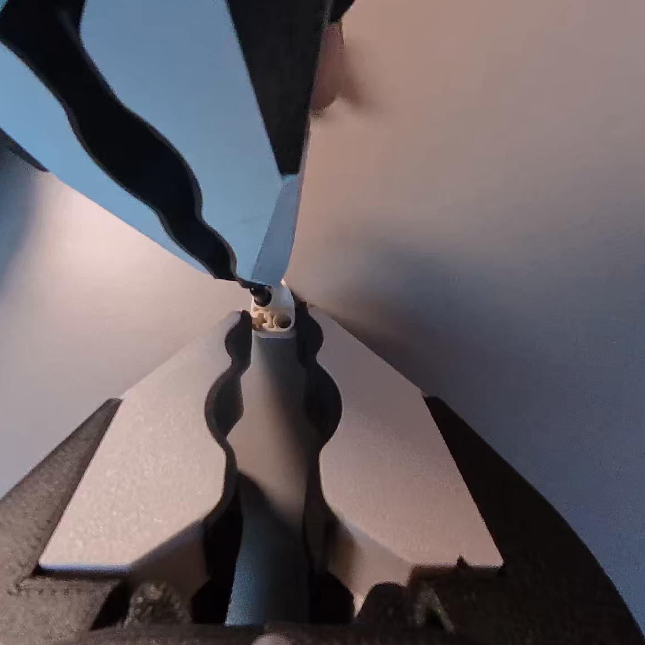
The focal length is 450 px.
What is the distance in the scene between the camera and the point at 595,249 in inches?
6.09

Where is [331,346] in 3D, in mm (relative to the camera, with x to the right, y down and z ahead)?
(1, 7, 112)

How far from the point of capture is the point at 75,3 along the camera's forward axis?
2.52 inches

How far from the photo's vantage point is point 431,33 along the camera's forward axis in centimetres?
19.2

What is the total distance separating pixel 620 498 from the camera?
0.129 m

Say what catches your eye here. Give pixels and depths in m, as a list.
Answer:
- pale grey table [553,281]: 0.153 m

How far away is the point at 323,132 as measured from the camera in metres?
0.183

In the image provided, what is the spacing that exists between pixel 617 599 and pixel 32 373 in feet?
0.594

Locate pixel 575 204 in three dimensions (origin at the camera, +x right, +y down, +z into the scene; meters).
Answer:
(0.080, -0.037, 0.161)

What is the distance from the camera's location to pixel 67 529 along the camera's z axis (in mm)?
62

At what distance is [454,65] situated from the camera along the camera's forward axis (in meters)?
0.186

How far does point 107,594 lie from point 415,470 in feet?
0.170

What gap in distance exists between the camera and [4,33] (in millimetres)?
69
